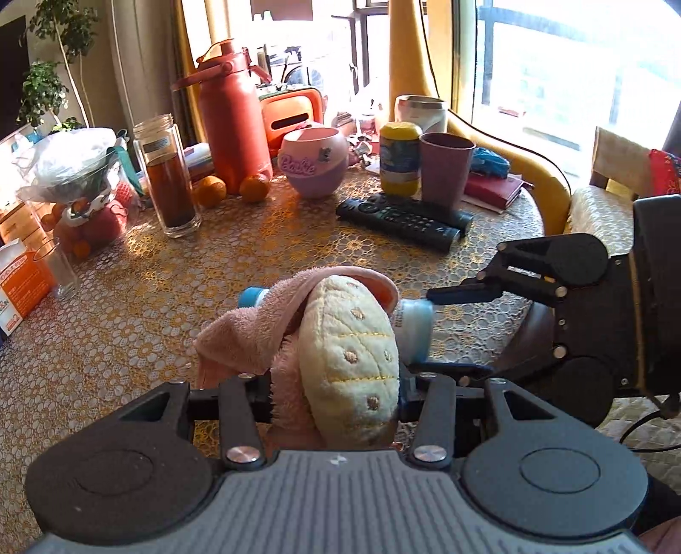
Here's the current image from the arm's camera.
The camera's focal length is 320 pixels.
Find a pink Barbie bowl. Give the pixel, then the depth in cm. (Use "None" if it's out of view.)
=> [313, 162], 41.3cm
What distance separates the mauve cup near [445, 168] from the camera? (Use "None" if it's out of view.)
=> About 37.9cm.
